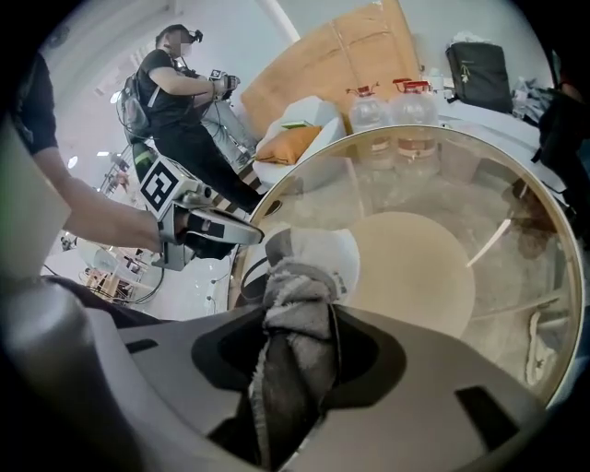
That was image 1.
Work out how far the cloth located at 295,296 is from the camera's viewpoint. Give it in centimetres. 8.8 centimetres
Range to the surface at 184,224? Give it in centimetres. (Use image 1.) 16.2 centimetres
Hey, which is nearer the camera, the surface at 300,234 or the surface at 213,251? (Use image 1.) The surface at 300,234
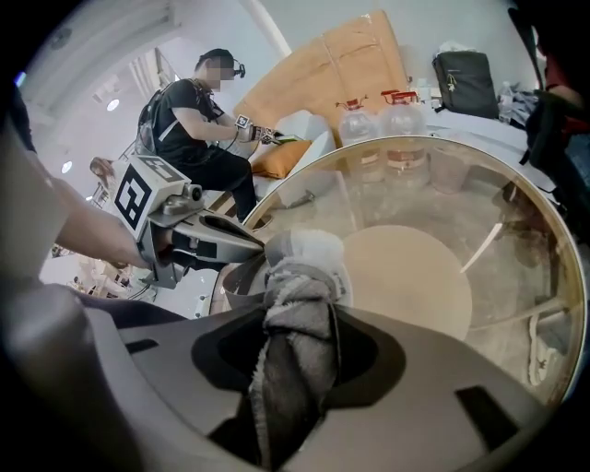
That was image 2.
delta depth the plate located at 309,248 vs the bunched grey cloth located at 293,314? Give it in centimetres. 3.4 centimetres
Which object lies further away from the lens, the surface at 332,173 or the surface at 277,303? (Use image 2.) The surface at 332,173
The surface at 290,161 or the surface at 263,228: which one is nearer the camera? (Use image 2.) The surface at 263,228
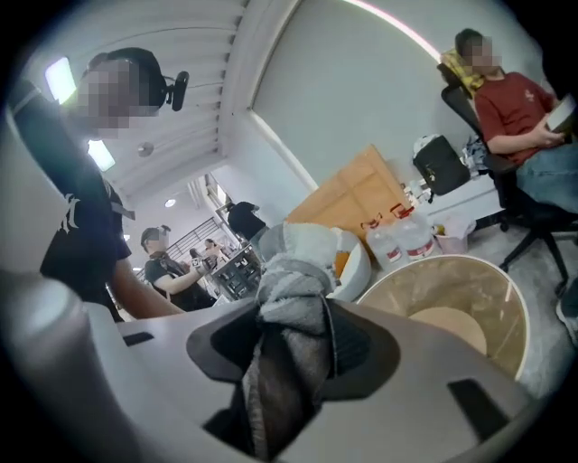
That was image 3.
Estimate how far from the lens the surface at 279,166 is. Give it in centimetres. 173.8 centimetres
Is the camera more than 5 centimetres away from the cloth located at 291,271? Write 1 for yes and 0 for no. 1
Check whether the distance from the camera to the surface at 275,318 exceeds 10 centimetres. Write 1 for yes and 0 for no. 0
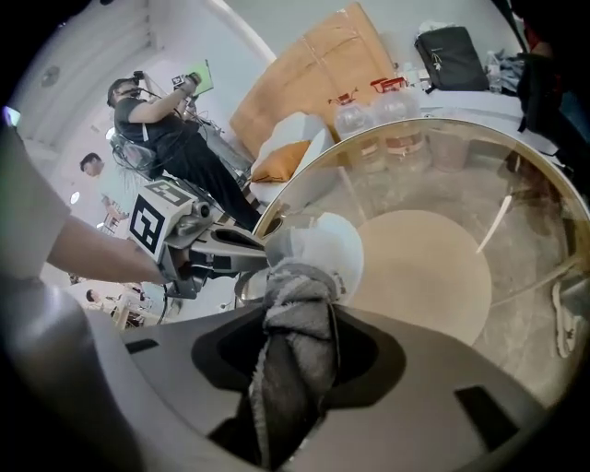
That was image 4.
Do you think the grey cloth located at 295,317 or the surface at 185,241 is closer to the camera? The grey cloth located at 295,317
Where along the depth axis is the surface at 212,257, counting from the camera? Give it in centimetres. 15.0 centimetres
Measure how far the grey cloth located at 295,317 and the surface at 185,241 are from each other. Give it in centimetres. 14.9 centimetres
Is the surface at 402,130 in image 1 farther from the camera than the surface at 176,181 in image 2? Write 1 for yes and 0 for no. 1
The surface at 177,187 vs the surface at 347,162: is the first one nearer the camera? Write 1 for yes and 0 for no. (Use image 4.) 1
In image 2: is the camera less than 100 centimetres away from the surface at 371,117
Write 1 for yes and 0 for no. 1
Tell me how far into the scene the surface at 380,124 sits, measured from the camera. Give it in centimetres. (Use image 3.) 90.0 centimetres
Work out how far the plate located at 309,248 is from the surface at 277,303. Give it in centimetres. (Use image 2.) 4.8 centimetres
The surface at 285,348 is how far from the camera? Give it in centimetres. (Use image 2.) 6.6 centimetres
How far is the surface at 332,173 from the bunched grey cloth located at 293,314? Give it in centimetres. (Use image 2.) 37.9 centimetres
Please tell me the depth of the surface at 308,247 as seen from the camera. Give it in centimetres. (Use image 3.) 10.6 centimetres
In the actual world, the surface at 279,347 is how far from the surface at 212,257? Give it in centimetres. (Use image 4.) 12.9 centimetres
